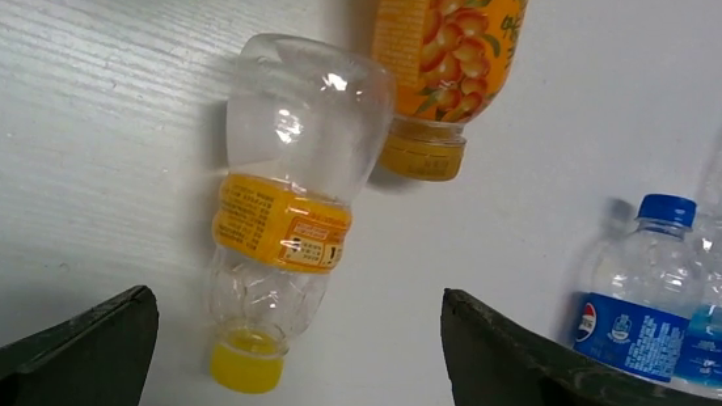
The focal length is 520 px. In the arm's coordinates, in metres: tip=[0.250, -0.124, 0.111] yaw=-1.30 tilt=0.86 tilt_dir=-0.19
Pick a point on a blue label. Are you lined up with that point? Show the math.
Blue label: pixel (634, 338)
Where the gripper would land if lowered vertically: (229, 264)
Gap right in the picture ≈ 0.244 m
Gap up in the picture ≈ -0.064 m
Picture right, in the arm's axes = (cos(yaw), sin(yaw)) = (cos(-1.30), sin(-1.30)) = (0.267, -0.964)
Picture up, in the arm's axes = (-sin(yaw), cos(yaw)) = (0.964, 0.267)
Move = gap right × picture right + gap up × picture up = 0.244 × (0.267, -0.964) + (-0.064) × (0.964, 0.267) = (0.003, -0.252) m
Target = tip + move = (0.250, -0.124) + (0.003, -0.252) = (0.253, -0.376) m
Length of the move = √(0.003² + (-0.252)²) = 0.252 m
Lined up (within 0.02 m)? 0.252 ≥ 0.02, so no
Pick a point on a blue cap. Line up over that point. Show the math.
Blue cap: pixel (661, 207)
Where the gripper would land if lowered vertically: (229, 264)
Gap right in the picture ≈ 0.279 m
Gap up in the picture ≈ 0.014 m
Picture right, in the arm's axes = (cos(yaw), sin(yaw)) = (cos(-1.30), sin(-1.30)) = (0.267, -0.964)
Picture up, in the arm's axes = (-sin(yaw), cos(yaw)) = (0.964, 0.267)
Move = gap right × picture right + gap up × picture up = 0.279 × (0.267, -0.964) + 0.014 × (0.964, 0.267) = (0.088, -0.265) m
Target = tip + move = (0.250, -0.124) + (0.088, -0.265) = (0.338, -0.389) m
Length of the move = √(0.088² + (-0.265)²) = 0.279 m
Already lined up (within 0.02 m)? 0.279 ≥ 0.02, so no
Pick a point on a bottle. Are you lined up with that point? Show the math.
Bottle: pixel (308, 111)
Where the gripper would land if lowered vertically: (229, 264)
Gap right in the picture ≈ 0.028 m
Gap up in the picture ≈ 0.060 m
Picture right, in the arm's axes = (cos(yaw), sin(yaw)) = (cos(-1.30), sin(-1.30)) = (0.267, -0.964)
Picture up, in the arm's axes = (-sin(yaw), cos(yaw)) = (0.964, 0.267)
Move = gap right × picture right + gap up × picture up = 0.028 × (0.267, -0.964) + 0.060 × (0.964, 0.267) = (0.065, -0.011) m
Target = tip + move = (0.250, -0.124) + (0.065, -0.011) = (0.315, -0.135) m
Length of the move = √(0.065² + (-0.011)²) = 0.066 m
Lined up (within 0.02 m)? 0.066 ≥ 0.02, so no
